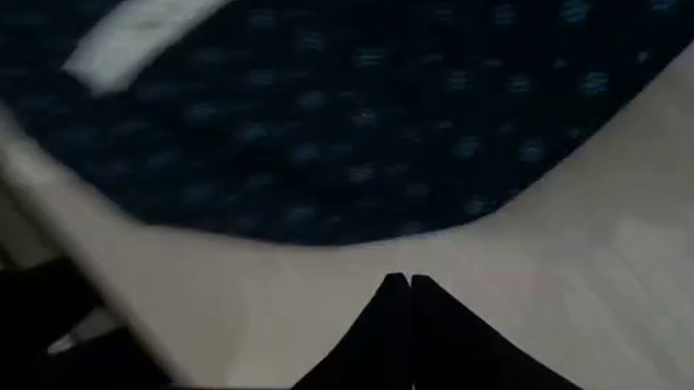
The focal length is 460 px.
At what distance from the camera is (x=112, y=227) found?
0.191m

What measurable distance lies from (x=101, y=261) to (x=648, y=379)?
208 millimetres

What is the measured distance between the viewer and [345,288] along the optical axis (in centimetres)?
15.0

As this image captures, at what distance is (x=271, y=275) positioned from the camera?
0.162 meters

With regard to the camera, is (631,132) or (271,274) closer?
(631,132)

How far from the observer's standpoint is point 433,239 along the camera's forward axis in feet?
0.433

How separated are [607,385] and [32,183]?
0.766ft

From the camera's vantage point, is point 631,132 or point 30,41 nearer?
point 631,132

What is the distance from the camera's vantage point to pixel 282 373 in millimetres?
175

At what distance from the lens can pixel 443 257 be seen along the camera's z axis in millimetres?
131

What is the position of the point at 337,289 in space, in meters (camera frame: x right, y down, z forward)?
(-0.003, 0.032, 0.151)

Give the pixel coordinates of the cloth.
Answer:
[376,97]

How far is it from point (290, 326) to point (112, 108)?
102 millimetres

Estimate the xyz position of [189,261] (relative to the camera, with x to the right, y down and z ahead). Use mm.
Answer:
(-61, 26, 178)

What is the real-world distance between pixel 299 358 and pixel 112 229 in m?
0.095

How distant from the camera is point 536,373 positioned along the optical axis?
5.9 cm

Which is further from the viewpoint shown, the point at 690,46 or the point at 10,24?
the point at 10,24

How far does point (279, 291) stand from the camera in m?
0.163
